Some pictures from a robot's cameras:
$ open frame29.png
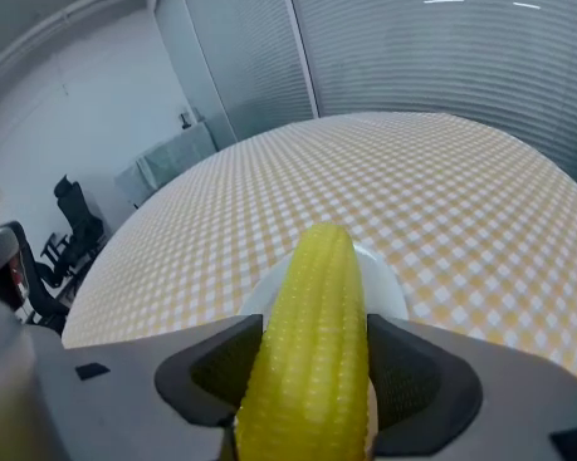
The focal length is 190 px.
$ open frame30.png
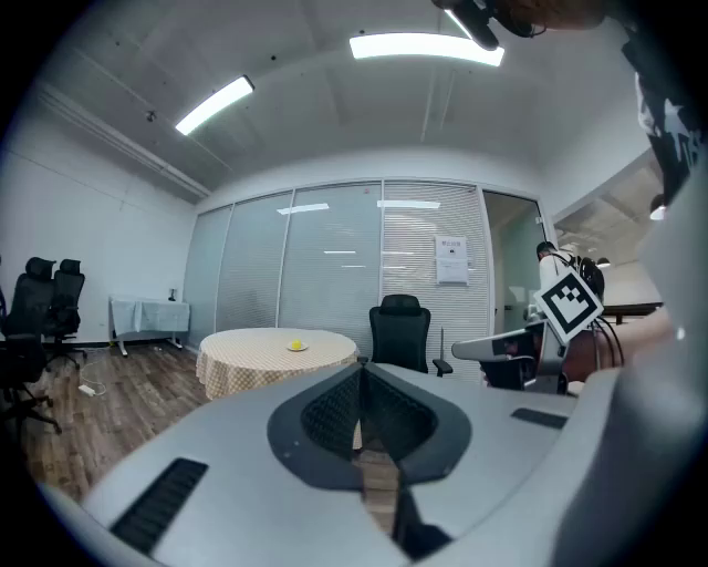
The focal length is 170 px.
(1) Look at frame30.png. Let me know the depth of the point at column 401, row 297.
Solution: 1372mm
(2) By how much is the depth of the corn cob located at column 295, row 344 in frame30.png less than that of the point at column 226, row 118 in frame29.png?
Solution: 676mm
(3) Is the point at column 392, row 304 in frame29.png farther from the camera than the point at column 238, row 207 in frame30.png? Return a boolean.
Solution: false
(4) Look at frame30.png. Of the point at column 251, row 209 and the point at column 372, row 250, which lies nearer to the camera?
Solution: the point at column 372, row 250
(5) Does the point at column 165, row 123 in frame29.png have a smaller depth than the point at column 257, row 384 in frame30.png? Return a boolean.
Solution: false
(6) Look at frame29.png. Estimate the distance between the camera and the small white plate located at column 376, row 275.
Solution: 134mm
